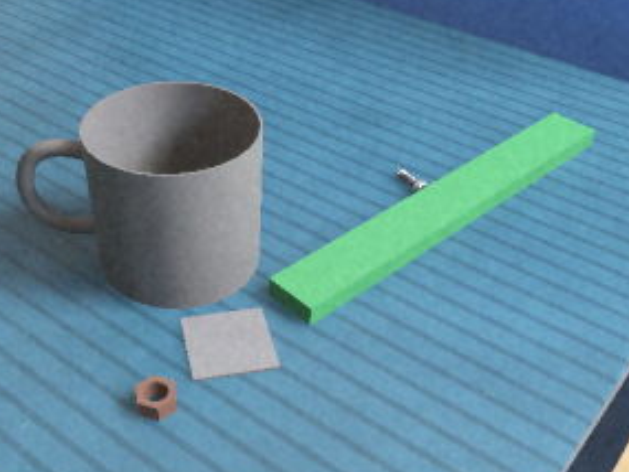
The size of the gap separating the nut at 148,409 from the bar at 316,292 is 3.4 inches.
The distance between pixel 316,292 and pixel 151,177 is 4.5 inches.
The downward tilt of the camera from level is 38°.
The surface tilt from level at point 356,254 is 0°.
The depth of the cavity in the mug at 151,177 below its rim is 3.4 inches.
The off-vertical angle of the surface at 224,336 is 90°.
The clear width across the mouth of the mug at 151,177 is 3.7 inches.
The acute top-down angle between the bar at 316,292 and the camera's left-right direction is 45°.
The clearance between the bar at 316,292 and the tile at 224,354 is 0.5 inches.
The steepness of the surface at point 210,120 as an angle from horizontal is 90°.
